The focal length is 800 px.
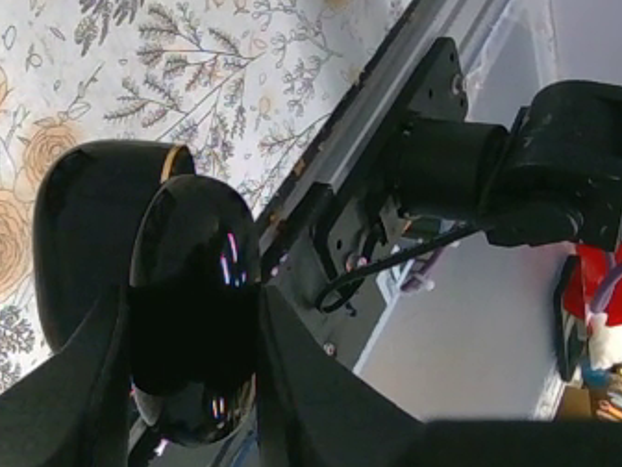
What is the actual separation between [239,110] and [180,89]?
0.150 feet

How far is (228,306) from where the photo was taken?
0.433 ft

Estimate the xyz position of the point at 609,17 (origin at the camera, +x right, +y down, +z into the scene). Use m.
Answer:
(0.269, -0.197, 0.749)

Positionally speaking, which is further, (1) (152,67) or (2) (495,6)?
(2) (495,6)

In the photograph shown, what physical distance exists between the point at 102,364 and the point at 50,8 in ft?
0.719

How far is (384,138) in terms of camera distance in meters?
0.499

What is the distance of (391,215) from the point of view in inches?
19.87

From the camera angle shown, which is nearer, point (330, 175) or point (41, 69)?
point (41, 69)

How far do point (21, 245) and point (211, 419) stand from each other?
179 millimetres

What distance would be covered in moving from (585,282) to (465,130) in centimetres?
49.7

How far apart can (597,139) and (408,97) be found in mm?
125

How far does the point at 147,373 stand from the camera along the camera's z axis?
0.132 m

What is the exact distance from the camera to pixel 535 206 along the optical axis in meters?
0.443

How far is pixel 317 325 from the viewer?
474mm

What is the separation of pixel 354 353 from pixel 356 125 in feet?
0.477

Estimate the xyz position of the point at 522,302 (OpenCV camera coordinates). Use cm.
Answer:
(20.4, 6.7, 81.3)

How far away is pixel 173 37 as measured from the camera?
341 millimetres

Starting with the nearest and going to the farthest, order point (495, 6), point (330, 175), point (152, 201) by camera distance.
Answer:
point (152, 201) → point (330, 175) → point (495, 6)

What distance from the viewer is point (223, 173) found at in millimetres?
386

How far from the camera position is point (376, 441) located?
0.078 m

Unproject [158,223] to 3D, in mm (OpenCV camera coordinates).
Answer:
(-26, -2, 131)

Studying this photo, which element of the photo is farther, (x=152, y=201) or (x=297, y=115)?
(x=297, y=115)

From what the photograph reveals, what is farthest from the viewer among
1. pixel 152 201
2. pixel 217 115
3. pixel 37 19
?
pixel 217 115
